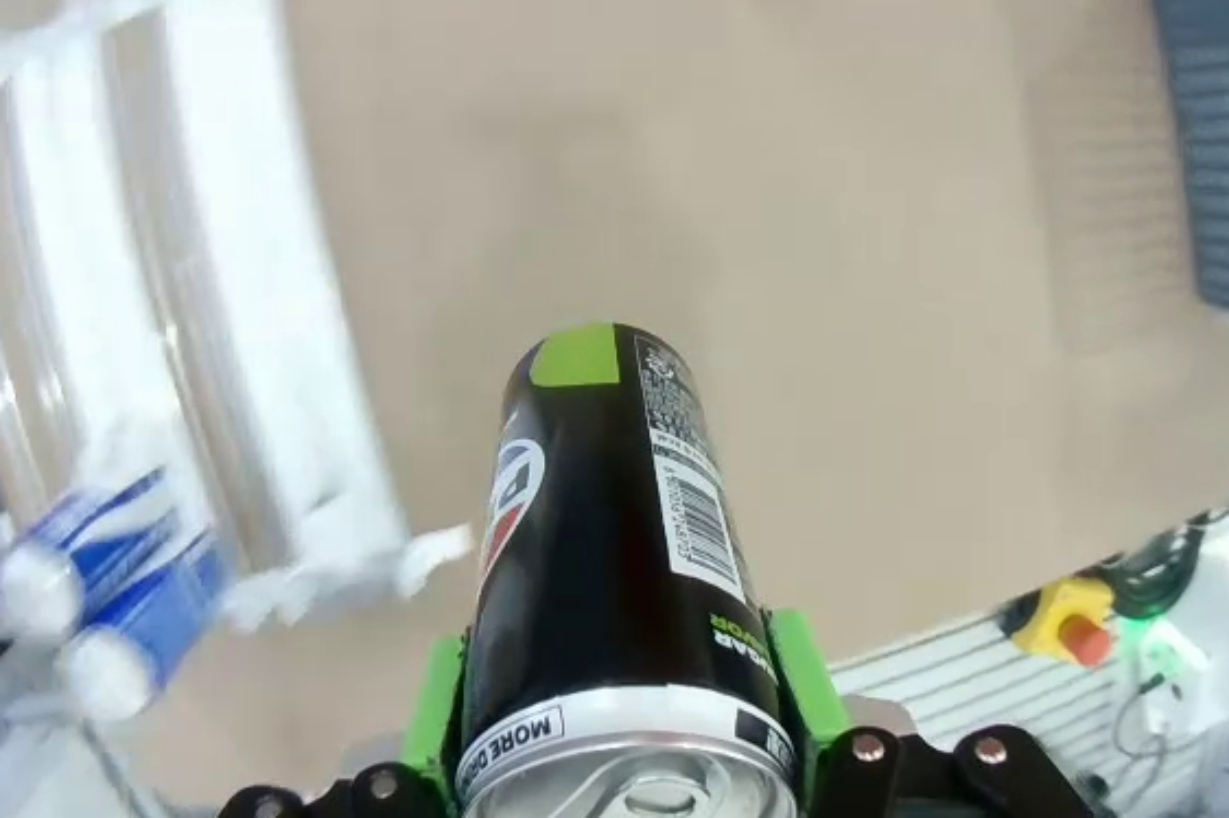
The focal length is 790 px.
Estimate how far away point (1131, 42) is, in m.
0.403
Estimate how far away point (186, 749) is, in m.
0.482
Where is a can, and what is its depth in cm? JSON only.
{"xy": [626, 764], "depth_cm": 10.2}
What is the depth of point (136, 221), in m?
0.387
